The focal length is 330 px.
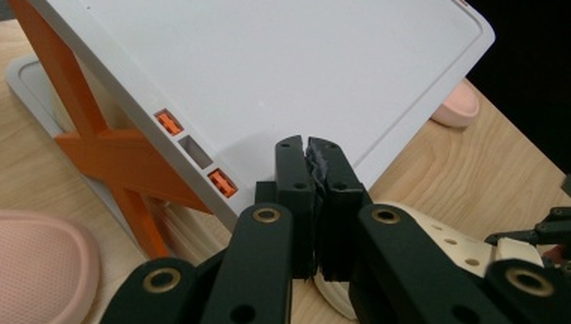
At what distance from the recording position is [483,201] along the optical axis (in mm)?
408

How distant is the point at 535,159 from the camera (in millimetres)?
497

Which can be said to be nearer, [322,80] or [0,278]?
[322,80]

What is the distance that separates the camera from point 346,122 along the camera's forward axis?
0.14 metres

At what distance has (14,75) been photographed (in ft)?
0.84

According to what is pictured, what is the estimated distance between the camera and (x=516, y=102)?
61.6 centimetres

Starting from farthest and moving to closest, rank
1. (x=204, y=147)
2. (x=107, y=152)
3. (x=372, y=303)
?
(x=107, y=152) → (x=204, y=147) → (x=372, y=303)

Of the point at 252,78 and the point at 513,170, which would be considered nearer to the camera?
the point at 252,78

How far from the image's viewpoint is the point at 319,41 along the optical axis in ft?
0.52

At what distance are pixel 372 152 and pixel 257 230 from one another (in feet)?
0.26

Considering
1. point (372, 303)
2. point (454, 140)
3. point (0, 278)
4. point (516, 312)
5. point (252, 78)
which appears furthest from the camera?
point (454, 140)

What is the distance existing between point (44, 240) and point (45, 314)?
43 mm

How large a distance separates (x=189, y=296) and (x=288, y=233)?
0.072 feet

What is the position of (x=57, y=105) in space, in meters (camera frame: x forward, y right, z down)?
(0.240, -0.174, -0.043)

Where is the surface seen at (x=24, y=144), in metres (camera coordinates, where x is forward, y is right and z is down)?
(0.243, -0.203, -0.013)

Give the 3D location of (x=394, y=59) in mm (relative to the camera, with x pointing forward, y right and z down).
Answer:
(174, 58, -54)

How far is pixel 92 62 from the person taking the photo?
0.11m

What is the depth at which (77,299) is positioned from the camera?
0.619 ft

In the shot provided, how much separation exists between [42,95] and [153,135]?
223 millimetres

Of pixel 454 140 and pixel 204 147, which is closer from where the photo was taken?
pixel 204 147

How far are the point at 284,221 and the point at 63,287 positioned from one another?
188 millimetres

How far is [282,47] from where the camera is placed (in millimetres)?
146

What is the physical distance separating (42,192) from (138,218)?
10.4 centimetres
